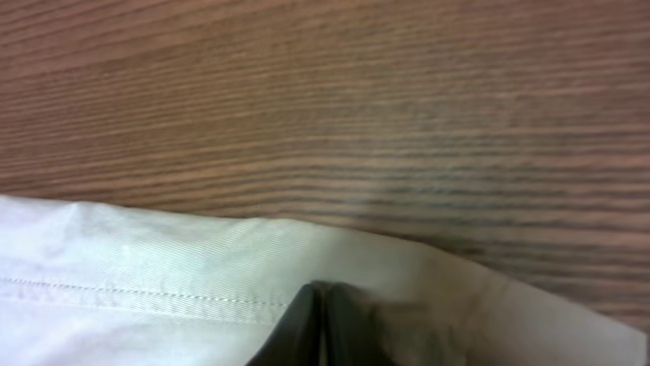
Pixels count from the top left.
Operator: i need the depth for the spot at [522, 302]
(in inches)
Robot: 3.6
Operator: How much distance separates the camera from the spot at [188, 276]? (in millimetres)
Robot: 111
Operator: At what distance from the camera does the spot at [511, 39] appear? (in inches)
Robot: 4.4
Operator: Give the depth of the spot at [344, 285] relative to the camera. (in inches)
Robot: 4.0
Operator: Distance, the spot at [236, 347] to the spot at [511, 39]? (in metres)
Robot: 0.137
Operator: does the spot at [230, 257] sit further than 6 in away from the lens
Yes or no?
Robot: No.
